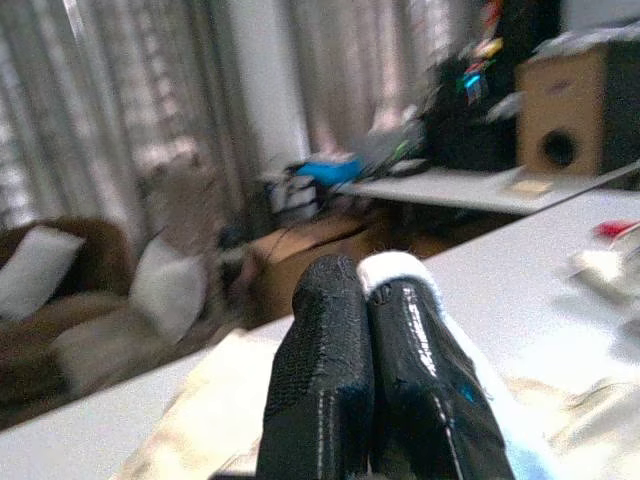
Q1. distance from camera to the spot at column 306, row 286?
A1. 8.0 centimetres

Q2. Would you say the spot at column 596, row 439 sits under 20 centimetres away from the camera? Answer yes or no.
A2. no

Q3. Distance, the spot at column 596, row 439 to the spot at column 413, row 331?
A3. 33.8 centimetres

